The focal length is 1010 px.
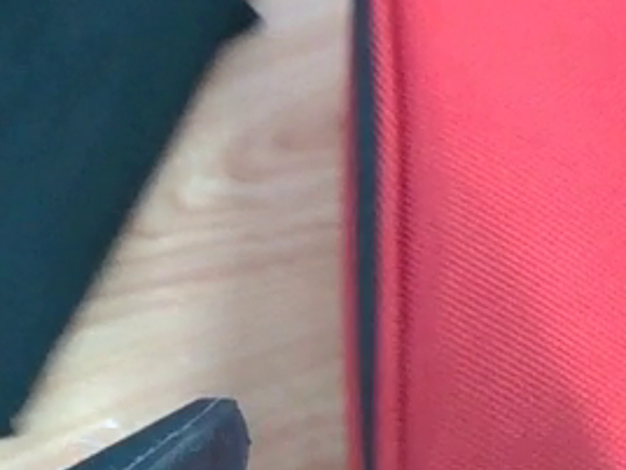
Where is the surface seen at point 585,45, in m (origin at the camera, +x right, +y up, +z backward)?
(0.061, 0.043, -0.222)

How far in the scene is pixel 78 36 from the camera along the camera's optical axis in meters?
0.308

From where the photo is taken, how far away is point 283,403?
0.293 meters

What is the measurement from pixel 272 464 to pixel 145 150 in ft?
0.314

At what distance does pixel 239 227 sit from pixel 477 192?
11.3cm

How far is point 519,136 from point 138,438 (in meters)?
0.115

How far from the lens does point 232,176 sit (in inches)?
12.37

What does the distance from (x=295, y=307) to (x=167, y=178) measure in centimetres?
5.4

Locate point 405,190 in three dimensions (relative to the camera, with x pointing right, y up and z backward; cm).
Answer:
(2.0, 0.9, -21.0)

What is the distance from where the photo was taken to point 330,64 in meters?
0.326

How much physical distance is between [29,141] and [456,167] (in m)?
0.137

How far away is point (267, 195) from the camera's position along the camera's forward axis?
1.025 feet

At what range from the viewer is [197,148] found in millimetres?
317

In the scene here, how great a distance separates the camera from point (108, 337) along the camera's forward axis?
29.9 cm

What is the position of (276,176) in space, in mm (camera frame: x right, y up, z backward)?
(-9, 17, -314)

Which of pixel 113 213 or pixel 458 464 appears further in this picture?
pixel 113 213

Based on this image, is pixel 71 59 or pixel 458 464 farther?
pixel 71 59

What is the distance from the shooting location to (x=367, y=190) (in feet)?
0.711

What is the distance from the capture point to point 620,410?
0.649ft

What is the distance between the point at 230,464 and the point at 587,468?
0.265 feet

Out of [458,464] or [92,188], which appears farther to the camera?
[92,188]
